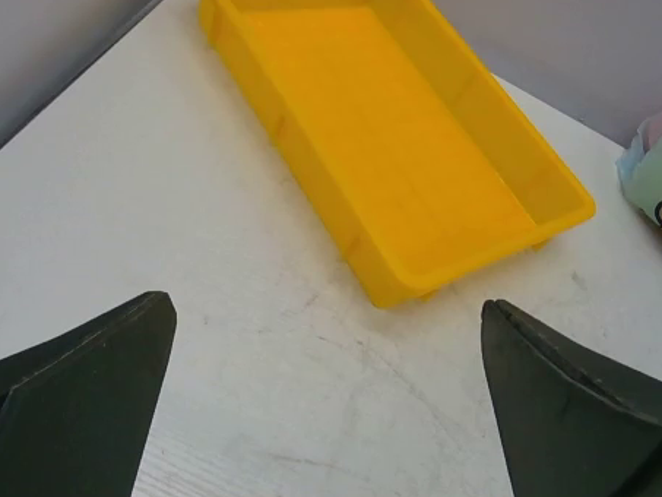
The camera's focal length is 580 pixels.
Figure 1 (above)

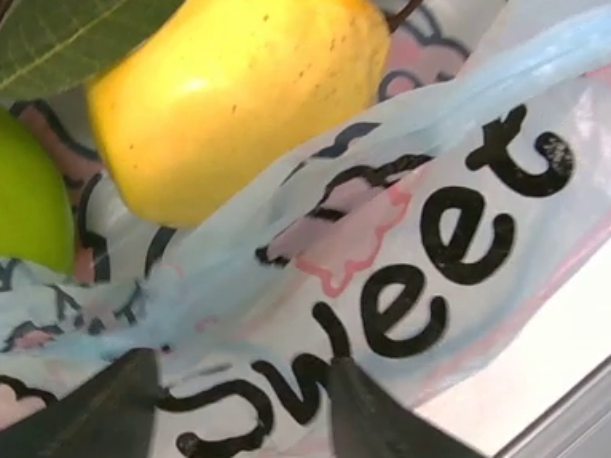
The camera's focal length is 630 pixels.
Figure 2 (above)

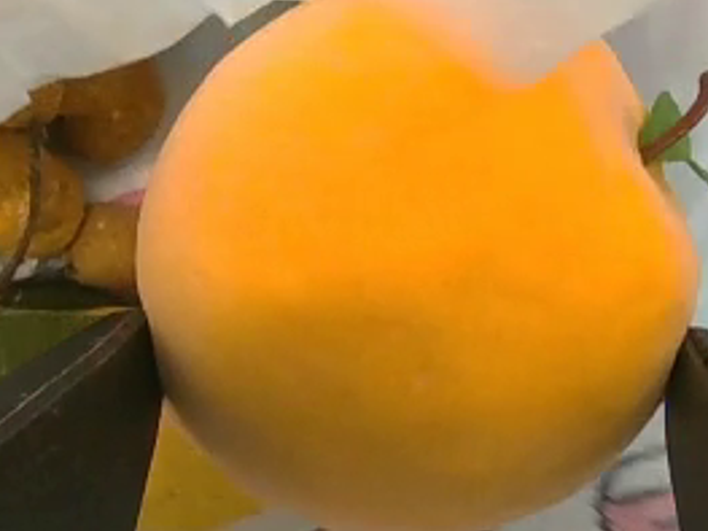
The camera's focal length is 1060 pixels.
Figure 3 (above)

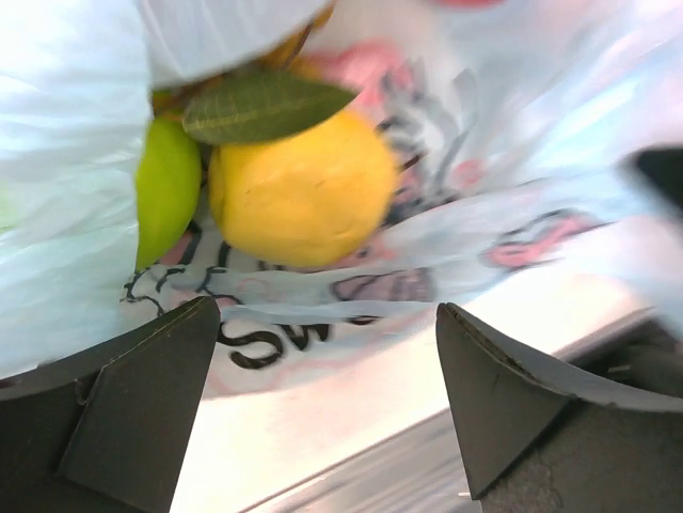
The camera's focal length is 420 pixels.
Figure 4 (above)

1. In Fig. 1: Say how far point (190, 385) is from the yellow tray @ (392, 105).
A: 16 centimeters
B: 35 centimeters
B: 35 centimeters
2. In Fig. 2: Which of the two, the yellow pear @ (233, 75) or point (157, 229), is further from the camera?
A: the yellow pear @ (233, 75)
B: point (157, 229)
B: point (157, 229)
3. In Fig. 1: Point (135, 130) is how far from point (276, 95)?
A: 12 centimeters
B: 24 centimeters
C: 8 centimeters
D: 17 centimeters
A: 12 centimeters
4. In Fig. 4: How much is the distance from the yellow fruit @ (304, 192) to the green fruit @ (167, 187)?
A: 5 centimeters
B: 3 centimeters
A: 5 centimeters
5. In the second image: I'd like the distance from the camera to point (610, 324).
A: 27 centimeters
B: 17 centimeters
A: 27 centimeters
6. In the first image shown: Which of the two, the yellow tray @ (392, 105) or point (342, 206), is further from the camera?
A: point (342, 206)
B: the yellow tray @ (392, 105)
B: the yellow tray @ (392, 105)
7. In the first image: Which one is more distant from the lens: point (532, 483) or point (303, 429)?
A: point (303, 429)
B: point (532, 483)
A: point (303, 429)
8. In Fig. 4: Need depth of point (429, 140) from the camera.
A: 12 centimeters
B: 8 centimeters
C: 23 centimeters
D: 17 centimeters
C: 23 centimeters
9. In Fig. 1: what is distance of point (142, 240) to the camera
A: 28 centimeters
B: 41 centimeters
B: 41 centimeters
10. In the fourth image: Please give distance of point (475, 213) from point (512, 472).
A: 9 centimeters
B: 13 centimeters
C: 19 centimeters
B: 13 centimeters
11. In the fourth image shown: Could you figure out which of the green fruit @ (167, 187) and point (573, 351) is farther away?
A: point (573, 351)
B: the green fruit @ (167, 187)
A: point (573, 351)
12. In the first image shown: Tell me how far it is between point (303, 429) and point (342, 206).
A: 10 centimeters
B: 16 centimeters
B: 16 centimeters
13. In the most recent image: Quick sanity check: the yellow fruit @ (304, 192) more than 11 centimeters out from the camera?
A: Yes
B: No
A: Yes
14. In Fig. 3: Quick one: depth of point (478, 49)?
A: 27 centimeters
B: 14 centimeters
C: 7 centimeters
B: 14 centimeters
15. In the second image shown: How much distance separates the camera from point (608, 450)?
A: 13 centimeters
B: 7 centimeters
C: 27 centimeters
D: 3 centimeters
C: 27 centimeters
